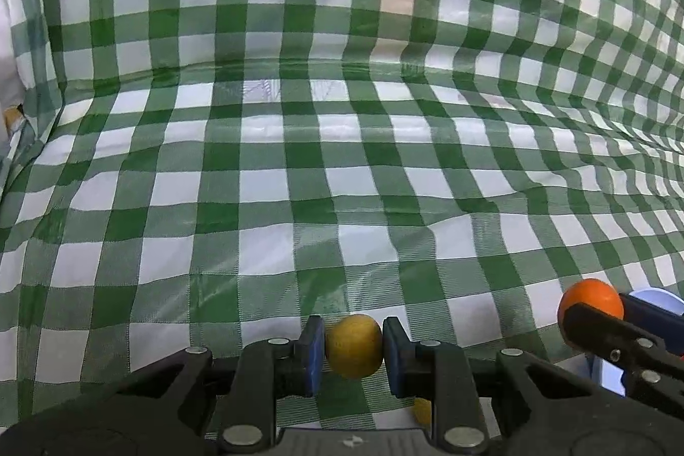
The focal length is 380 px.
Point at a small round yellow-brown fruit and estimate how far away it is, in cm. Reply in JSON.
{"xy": [356, 338], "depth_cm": 13.0}
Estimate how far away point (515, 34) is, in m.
0.35
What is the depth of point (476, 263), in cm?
24.2
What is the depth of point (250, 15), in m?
0.28
